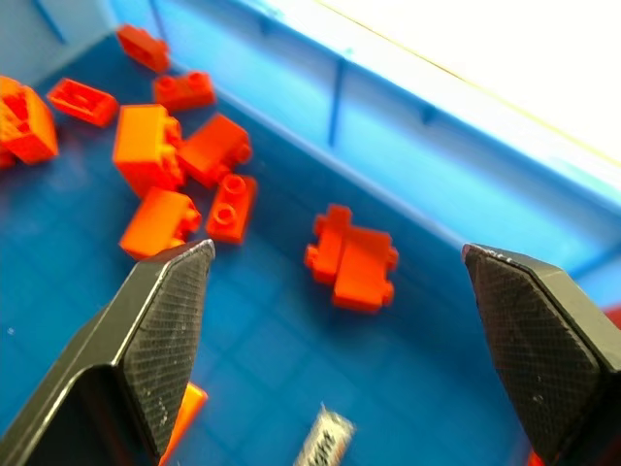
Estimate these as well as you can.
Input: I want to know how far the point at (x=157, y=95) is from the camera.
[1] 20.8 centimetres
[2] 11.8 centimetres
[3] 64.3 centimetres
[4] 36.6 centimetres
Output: [1]
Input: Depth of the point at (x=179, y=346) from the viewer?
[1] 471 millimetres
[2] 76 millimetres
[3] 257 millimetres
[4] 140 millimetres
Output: [2]
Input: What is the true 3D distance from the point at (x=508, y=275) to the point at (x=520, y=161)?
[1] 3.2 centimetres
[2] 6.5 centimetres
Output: [2]
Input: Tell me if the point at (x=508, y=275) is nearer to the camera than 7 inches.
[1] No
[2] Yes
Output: [2]
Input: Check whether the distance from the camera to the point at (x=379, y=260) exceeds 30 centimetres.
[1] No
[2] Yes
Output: [1]
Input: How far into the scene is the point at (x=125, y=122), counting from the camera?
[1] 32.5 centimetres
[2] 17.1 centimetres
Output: [2]
